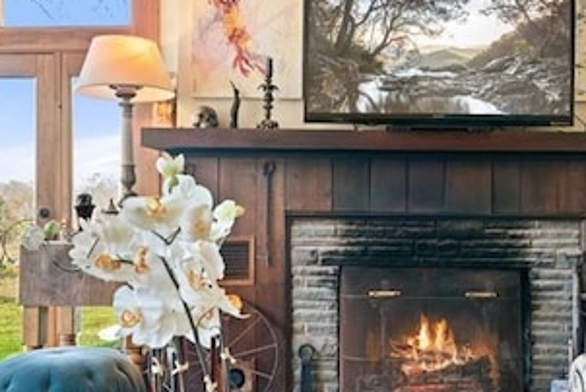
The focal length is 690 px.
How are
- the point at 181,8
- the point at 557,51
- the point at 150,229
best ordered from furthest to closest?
the point at 181,8 > the point at 557,51 > the point at 150,229

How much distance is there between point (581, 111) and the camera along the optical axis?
3.29m

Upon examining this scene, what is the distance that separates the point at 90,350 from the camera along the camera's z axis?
2.85 metres

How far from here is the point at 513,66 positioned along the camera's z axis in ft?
10.2

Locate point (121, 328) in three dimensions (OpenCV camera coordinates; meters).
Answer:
(-0.24, 0.19, 1.03)

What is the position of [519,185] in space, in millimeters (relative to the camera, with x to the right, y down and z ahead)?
(1092, -52, 3233)

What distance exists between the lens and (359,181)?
11.0 feet

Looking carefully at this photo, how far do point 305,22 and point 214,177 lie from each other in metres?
0.85

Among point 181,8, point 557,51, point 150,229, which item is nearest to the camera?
point 150,229

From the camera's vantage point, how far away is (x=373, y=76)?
3238 mm

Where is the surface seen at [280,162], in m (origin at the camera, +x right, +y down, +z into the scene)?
(-0.05, -0.16, 3.41)

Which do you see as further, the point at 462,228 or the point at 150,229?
the point at 462,228

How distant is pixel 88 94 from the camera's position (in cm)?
364

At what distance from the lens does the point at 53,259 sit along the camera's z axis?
3438 millimetres

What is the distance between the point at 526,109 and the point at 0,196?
2.80m

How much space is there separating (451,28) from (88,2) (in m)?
1.99

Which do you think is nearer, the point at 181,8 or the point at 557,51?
the point at 557,51

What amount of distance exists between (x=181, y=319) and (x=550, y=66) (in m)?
2.60

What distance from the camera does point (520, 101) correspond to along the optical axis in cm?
312

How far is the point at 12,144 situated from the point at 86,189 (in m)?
0.47

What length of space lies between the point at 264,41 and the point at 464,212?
130cm

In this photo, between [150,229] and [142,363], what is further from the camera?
[142,363]

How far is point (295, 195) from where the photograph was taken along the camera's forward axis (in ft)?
11.2
